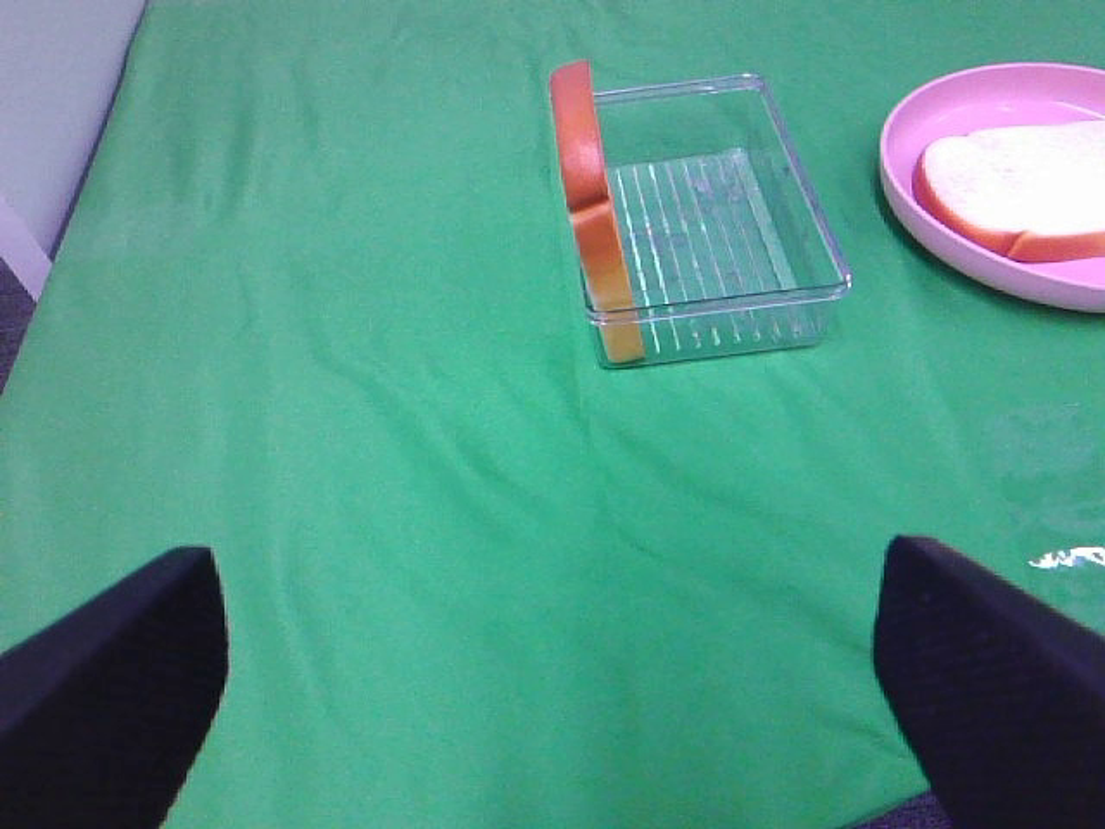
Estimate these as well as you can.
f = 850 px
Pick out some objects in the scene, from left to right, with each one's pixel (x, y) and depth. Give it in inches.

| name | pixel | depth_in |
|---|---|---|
| clear plastic tray | [727, 246] | 20.2 |
| pink plate | [967, 101] | 22.0 |
| bread slice | [1035, 194] | 18.9 |

